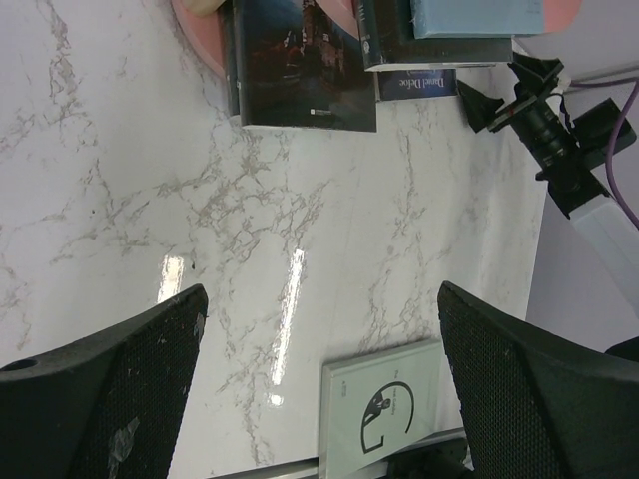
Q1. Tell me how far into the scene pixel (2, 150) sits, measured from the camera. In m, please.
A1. 0.290 meters

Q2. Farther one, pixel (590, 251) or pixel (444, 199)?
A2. pixel (590, 251)

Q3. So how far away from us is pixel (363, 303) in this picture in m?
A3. 0.525 meters

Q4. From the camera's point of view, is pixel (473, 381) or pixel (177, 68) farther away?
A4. pixel (177, 68)

